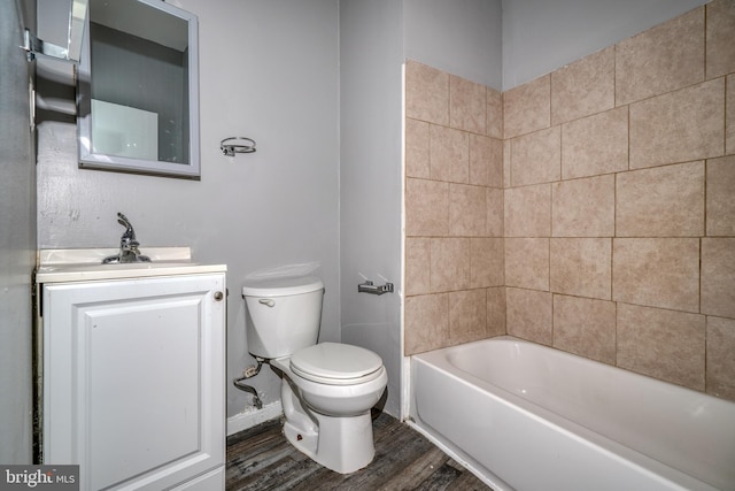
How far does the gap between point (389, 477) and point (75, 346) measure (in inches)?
46.9

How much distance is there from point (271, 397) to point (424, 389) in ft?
2.69

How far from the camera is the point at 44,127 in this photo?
1198mm

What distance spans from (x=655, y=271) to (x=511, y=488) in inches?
41.2

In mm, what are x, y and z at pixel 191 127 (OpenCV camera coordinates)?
(-810, -543, 1489)

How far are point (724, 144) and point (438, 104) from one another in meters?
1.13

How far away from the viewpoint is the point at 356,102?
1.89 metres

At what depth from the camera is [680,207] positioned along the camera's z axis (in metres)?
1.29

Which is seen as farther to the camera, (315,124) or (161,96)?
(315,124)

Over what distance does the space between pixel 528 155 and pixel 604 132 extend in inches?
15.3

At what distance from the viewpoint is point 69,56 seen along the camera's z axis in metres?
0.94

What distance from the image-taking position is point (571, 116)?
1.64 metres

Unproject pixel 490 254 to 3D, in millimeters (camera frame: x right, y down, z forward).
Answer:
(742, 55, 1948)

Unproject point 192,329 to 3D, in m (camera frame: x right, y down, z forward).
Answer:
(-0.60, 0.29, 1.10)

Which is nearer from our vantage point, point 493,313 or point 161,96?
point 161,96

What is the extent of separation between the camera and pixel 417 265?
5.41 ft

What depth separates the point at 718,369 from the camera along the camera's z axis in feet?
3.96

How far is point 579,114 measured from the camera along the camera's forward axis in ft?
5.28

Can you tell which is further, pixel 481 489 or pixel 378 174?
pixel 378 174

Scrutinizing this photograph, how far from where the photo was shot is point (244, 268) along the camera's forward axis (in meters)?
1.66

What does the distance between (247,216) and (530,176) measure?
1578 millimetres
